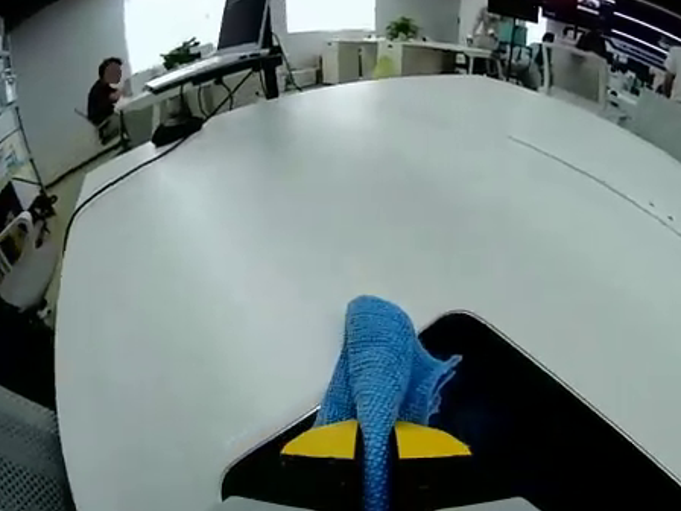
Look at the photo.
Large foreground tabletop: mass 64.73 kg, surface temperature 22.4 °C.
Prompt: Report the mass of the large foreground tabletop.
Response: 64.73 kg

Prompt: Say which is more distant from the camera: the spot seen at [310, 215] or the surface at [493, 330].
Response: the spot seen at [310, 215]

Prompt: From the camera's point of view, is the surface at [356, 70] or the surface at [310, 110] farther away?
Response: the surface at [356, 70]

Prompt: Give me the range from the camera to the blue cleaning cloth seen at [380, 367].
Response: 11.3 cm

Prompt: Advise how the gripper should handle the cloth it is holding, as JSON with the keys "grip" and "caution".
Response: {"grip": "pinch a bunched fold firmly between both fingertips", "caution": "keep the loose edges from snagging while moving"}

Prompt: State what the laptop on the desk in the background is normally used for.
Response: Computer work

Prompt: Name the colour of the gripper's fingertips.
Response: Yellow

